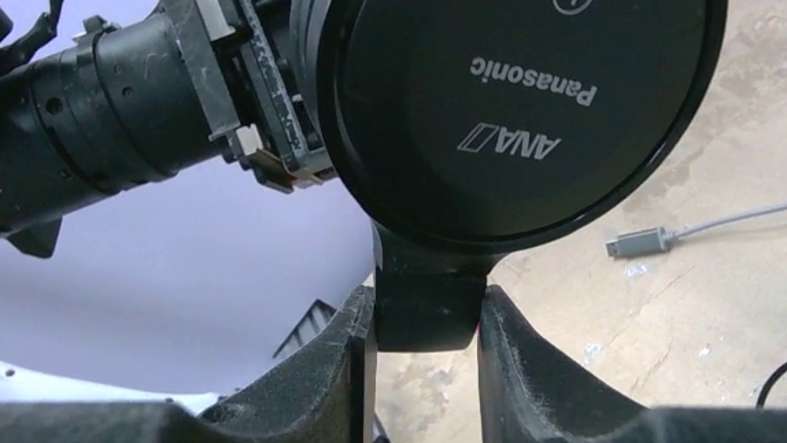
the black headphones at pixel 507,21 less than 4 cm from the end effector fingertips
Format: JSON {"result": false}
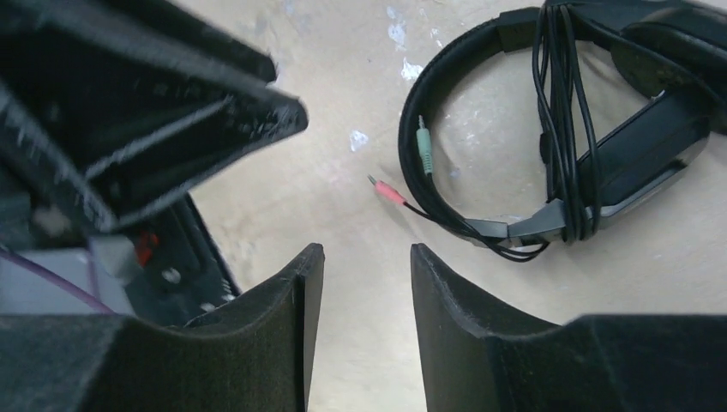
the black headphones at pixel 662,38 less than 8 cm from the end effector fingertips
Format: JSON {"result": false}
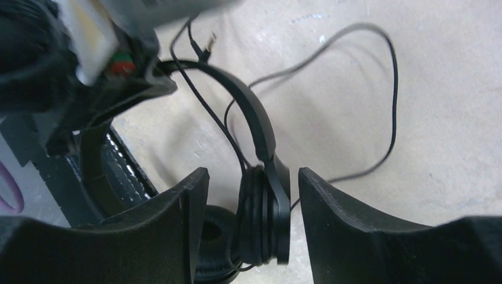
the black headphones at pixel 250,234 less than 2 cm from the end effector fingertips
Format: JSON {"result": false}
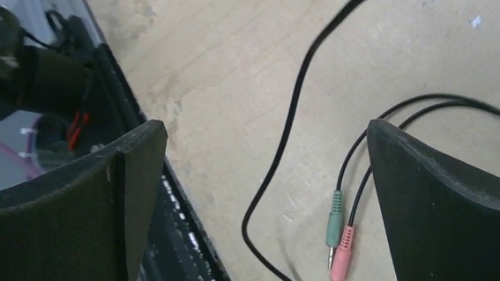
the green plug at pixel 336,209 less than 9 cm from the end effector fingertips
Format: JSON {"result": false}
